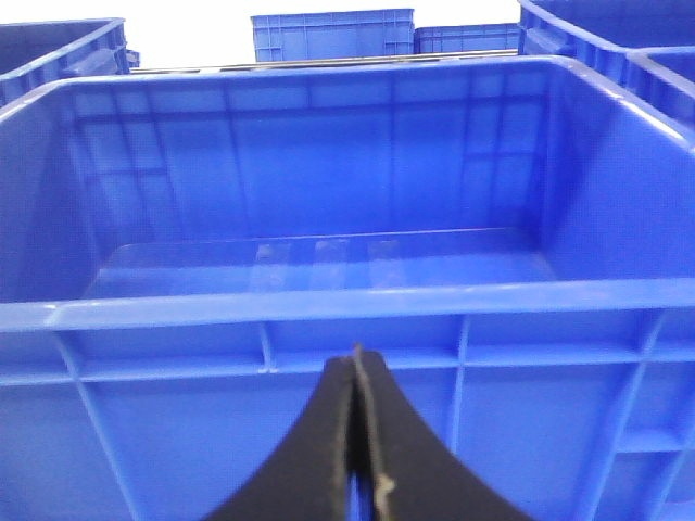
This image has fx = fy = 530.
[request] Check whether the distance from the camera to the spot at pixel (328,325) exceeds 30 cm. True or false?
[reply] false
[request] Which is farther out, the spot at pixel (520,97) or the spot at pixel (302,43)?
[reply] the spot at pixel (302,43)
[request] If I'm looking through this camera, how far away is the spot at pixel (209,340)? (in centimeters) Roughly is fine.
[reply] 18 cm
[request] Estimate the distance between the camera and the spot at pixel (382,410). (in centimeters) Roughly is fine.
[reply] 9 cm
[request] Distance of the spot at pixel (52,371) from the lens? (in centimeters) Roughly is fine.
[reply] 19 cm
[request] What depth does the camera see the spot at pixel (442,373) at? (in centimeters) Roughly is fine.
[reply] 19 cm
